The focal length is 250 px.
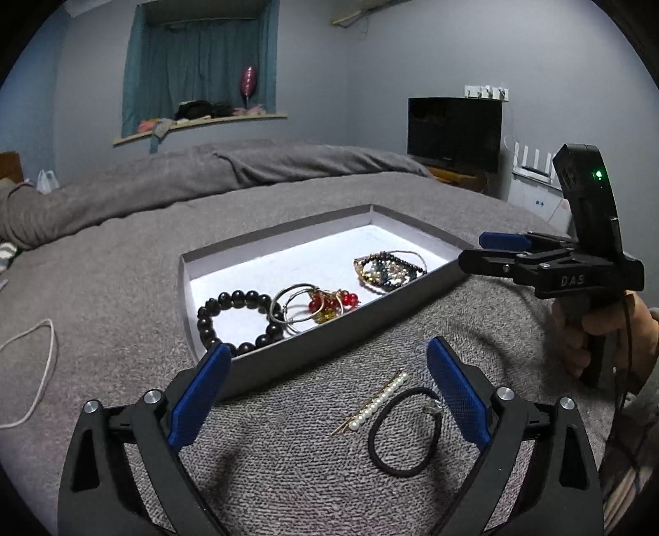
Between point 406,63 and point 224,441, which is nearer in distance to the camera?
point 224,441

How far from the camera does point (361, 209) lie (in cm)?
38.5

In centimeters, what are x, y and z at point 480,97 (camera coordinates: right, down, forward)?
(98.9, -115.0, 114.6)

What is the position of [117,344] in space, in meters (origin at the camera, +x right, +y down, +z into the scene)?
(-0.207, 0.070, 0.175)

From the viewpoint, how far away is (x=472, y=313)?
20.8cm

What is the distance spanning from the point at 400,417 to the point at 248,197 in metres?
0.607

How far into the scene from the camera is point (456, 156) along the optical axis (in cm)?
131.5

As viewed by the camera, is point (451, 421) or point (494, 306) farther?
point (494, 306)

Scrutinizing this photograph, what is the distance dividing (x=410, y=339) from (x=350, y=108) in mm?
2763

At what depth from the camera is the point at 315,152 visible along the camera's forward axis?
0.793 metres

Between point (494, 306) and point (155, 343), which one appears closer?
point (155, 343)

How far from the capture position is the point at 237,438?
0.118 m

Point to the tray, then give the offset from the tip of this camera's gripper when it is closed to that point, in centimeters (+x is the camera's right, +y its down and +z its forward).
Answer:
[416,231], offset (12.0, -9.1, 20.5)

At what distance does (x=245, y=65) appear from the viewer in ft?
6.491

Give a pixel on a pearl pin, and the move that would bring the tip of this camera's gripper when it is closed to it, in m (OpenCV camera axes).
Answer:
(377, 402), offset (0.029, 0.045, 0.010)

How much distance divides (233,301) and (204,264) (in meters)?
0.088

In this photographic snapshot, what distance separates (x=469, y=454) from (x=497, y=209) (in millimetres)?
593

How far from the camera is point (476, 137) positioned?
1150 millimetres

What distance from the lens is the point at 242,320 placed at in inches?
8.51
